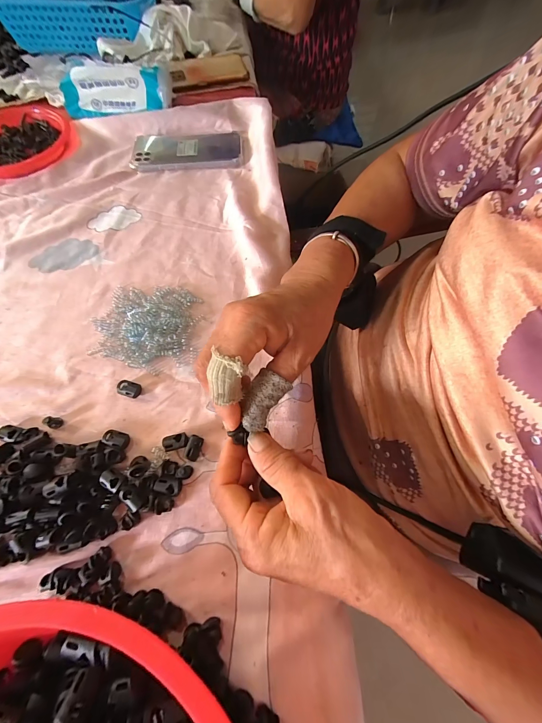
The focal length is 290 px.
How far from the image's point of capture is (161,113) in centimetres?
42.2

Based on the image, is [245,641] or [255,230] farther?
[255,230]

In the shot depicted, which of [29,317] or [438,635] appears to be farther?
[29,317]

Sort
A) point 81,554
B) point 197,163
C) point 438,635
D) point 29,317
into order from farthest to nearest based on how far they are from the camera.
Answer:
point 197,163
point 29,317
point 81,554
point 438,635

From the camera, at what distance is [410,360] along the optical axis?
0.25m

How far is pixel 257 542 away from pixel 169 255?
0.31m

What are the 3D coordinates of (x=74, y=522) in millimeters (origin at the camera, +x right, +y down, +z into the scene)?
(-146, 117, 226)

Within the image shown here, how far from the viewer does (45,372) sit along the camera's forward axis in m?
0.29

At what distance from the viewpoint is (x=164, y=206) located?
0.37m

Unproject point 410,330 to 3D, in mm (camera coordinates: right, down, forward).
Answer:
(119, -30, 254)

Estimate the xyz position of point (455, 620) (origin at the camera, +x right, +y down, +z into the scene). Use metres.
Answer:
(0.090, 0.125, 0.160)

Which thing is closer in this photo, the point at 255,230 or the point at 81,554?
the point at 81,554

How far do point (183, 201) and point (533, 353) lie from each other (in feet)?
1.30

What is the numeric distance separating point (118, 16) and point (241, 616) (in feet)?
2.93

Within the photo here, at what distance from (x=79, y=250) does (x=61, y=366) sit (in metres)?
0.15

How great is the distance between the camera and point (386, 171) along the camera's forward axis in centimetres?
28.3

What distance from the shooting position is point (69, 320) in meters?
0.31

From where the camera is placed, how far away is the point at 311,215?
101.7 cm

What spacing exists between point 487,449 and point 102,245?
1.400 ft

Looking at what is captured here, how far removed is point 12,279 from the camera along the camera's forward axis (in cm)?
32.7

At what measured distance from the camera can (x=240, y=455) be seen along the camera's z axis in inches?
8.33

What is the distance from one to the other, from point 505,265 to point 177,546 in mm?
298

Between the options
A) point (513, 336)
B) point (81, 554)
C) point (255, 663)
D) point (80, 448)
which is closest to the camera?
point (513, 336)
